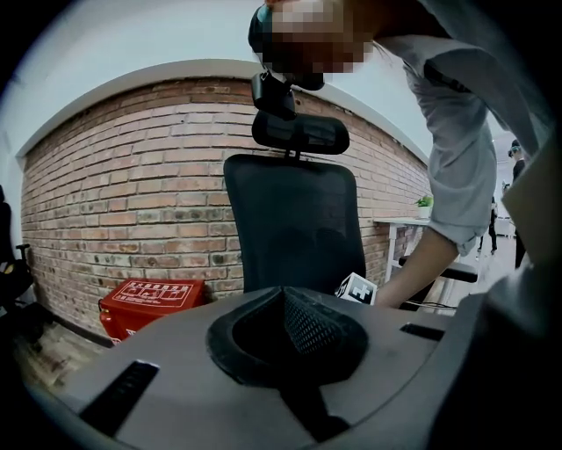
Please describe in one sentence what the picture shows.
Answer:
The picture is a wide-angle view of an indoor room in which a person in a light-coloured shirt leans over near a black office chair with a headrest, with a brick wall and a red box behind.
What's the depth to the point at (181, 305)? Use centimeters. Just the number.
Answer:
29.6
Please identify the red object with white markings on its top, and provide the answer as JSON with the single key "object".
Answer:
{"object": "box"}
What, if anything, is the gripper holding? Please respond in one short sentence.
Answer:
No object can be seen held in the gripper.
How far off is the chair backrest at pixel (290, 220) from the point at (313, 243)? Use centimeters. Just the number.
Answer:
11.0
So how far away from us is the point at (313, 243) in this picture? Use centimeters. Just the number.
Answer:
42.1
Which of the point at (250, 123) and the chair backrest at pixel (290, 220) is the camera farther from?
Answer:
point at (250, 123)
